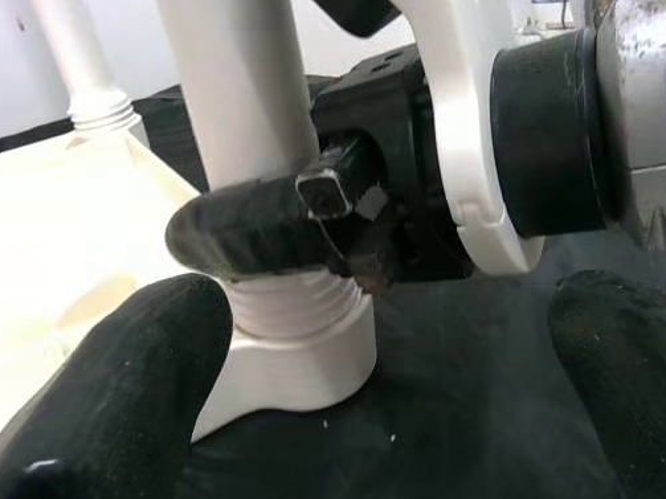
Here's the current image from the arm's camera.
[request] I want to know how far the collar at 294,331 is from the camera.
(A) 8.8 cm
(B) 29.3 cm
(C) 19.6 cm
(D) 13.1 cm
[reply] (C) 19.6 cm
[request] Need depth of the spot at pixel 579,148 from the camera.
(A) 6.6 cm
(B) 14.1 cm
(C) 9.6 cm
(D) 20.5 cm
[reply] (C) 9.6 cm
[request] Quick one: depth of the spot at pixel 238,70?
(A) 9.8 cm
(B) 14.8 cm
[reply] (B) 14.8 cm
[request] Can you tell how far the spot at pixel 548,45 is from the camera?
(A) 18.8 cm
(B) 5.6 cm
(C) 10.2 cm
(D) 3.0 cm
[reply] (C) 10.2 cm
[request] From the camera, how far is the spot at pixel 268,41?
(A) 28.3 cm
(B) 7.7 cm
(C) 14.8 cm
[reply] (C) 14.8 cm
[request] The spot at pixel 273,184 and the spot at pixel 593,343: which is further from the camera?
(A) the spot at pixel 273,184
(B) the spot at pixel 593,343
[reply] (A) the spot at pixel 273,184
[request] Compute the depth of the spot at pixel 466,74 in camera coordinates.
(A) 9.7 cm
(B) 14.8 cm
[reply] (A) 9.7 cm
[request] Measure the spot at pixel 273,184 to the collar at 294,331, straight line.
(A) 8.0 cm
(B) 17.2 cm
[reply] (A) 8.0 cm
